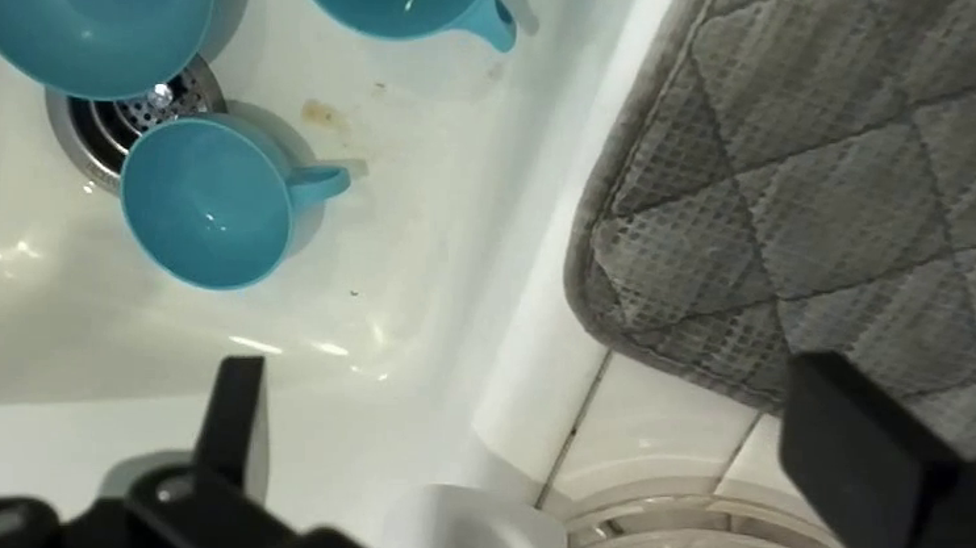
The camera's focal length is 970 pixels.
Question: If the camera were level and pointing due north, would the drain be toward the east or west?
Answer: west

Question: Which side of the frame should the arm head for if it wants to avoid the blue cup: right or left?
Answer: right

